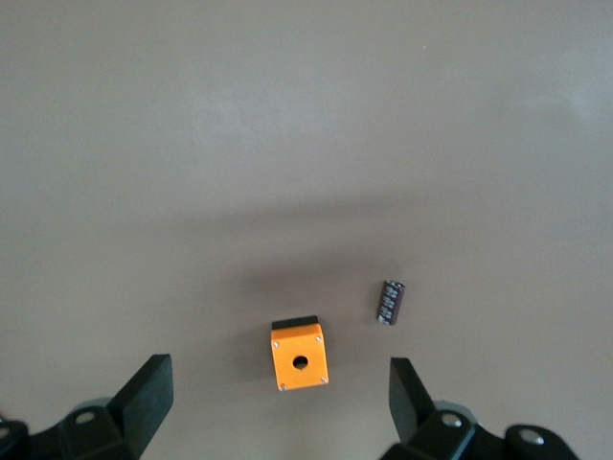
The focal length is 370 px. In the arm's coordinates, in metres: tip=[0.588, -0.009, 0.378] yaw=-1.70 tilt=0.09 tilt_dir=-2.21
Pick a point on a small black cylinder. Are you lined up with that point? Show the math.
Small black cylinder: at (393, 292)
Spot straight below the gripper: (277, 230)
Offset right in the picture ≈ 0.170 m
Offset up in the picture ≈ -0.096 m
Picture right, in the arm's axes = (cos(yaw), sin(yaw)) = (cos(-1.70), sin(-1.70)) = (-0.129, -0.992)
Picture up, in the arm's axes = (-sin(yaw), cos(yaw)) = (0.992, -0.129)
Move = offset right · picture right + offset up · picture up = 0.170 · (-0.129, -0.992) + (-0.096) · (0.992, -0.129) = (-0.117, -0.156) m
New position = tip + move = (0.588, -0.009) + (-0.117, -0.156) = (0.471, -0.165) m
Distance to move = √((-0.117)² + (-0.156)²) = 0.195 m
Lined up (within 0.02 m)? 0.195 ≥ 0.02, so no
